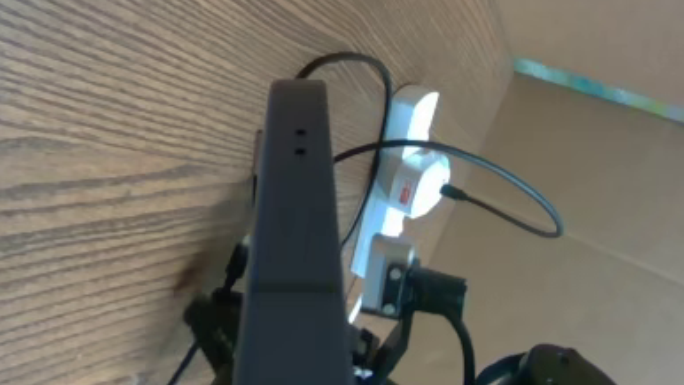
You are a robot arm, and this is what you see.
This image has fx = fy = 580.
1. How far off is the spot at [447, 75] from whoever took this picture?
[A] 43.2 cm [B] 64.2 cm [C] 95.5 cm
[B] 64.2 cm
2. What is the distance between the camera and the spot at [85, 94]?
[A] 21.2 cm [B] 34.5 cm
[A] 21.2 cm
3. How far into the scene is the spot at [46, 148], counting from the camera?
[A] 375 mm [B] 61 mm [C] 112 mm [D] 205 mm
[D] 205 mm
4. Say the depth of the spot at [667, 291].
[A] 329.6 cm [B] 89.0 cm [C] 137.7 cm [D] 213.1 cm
[B] 89.0 cm
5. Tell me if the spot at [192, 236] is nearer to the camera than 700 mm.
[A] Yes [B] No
[A] Yes
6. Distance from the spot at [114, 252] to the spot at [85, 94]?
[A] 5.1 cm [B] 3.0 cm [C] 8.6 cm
[C] 8.6 cm
